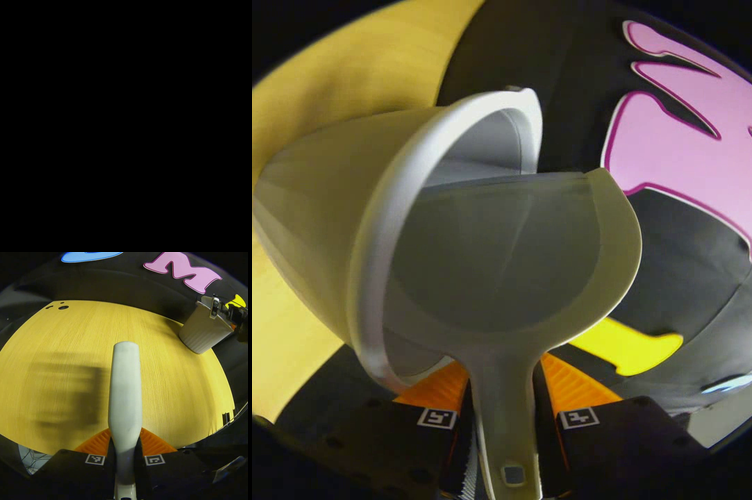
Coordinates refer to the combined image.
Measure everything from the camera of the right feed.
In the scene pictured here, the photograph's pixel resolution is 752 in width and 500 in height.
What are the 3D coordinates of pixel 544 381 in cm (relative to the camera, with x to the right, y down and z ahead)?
(2.3, 8.3, 10.2)

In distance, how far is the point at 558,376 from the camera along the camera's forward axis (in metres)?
0.106

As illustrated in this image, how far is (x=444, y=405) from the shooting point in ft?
0.256

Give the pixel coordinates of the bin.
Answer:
[325,208]

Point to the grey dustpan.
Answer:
(505, 257)

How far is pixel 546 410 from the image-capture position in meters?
0.075

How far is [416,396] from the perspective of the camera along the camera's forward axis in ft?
0.267

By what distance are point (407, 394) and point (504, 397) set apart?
0.051 m

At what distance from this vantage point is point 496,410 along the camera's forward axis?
8.5 centimetres

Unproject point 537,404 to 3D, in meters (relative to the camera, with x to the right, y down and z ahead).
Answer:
(0.017, 0.089, 0.086)

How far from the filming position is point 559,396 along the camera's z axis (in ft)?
0.281

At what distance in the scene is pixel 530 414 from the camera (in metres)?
0.083

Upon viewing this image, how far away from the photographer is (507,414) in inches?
3.26
